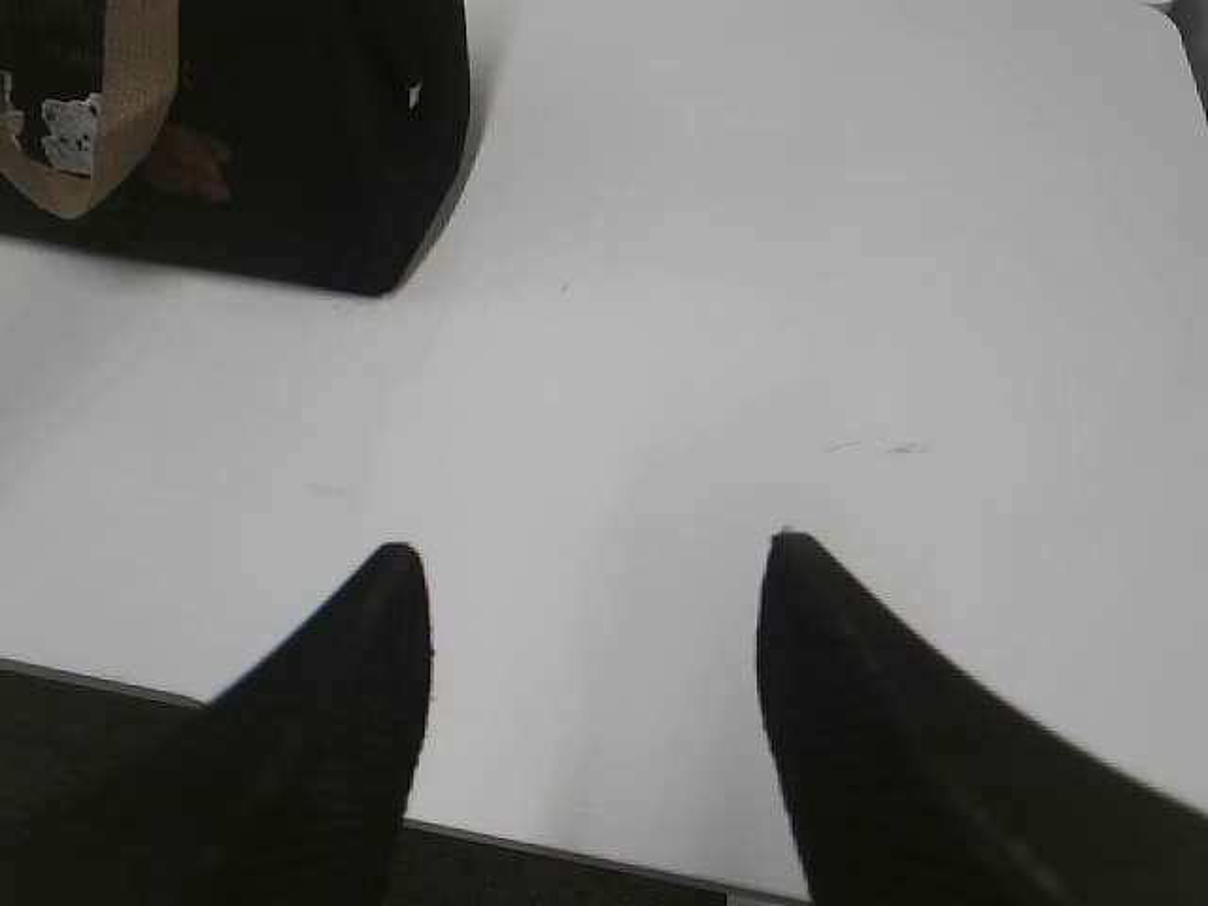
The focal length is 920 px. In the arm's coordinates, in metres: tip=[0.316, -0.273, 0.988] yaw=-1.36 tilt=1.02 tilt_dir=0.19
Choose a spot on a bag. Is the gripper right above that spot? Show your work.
Bag: at (278, 140)
Going straight down, the gripper lands at: (571, 881)
Error right in the image ≈ -0.130 m
Error up in the image ≈ 0.286 m
Image right, in the arm's axes = (cos(yaw), sin(yaw)) = (cos(-1.36), sin(-1.36)) = (0.209, -0.978)
Image up, in the arm's axes = (-sin(yaw), cos(yaw)) = (0.978, 0.209)
Move = error right × image right + error up × image up = -0.130 × (0.209, -0.978) + 0.286 × (0.978, 0.209) = (0.253, 0.187) m
Goal = tip + move = (0.316, -0.273) + (0.253, 0.187) = (0.569, -0.086) m
Length of the move = √(0.253² + 0.187²) = 0.315 m
Lined up (within 0.02 m)? 0.315 ≥ 0.02, so no
